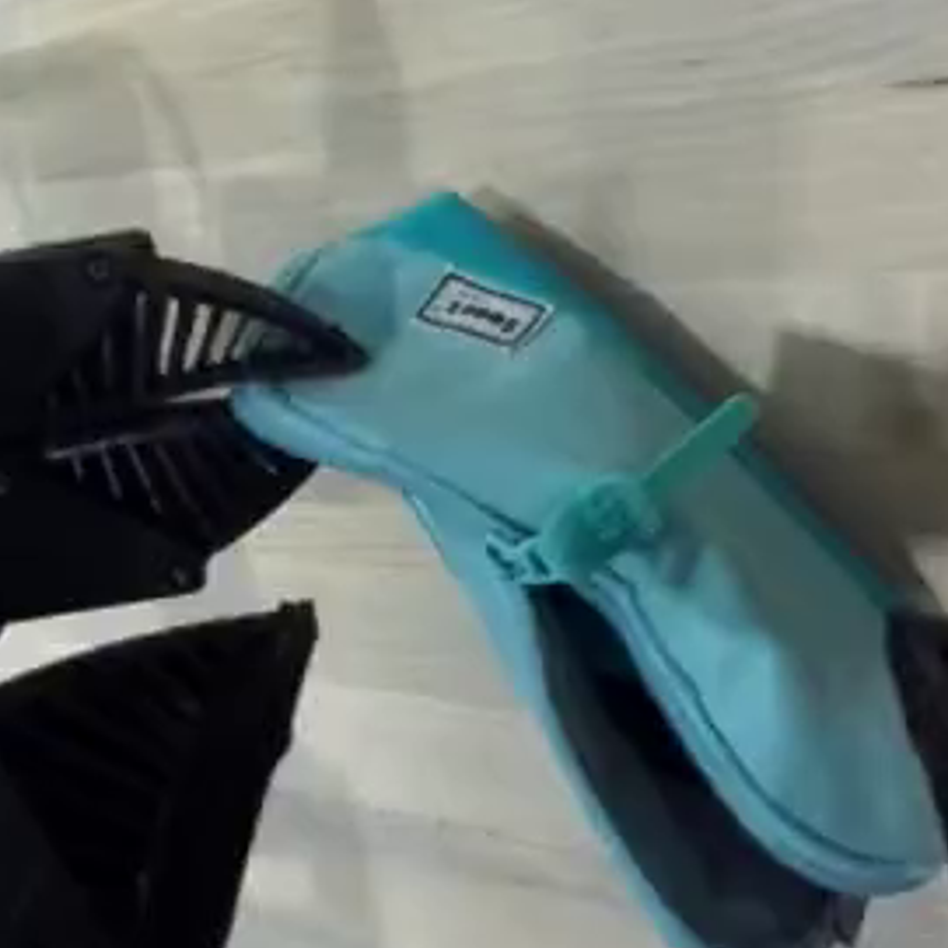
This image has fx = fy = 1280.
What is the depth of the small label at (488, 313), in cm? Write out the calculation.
True span ≈ 3.1 cm
Endpoints: (431, 295), (537, 330)
Apparent span = sqrt((537 - 431)^2 + (330 - 295)^2) = 112 px
Distance = focal length * true span / apparent span = 1280 * 3.1 / 112 = 35.4 cm
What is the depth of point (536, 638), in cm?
30.1
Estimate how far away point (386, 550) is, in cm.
43.3
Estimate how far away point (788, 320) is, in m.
0.343
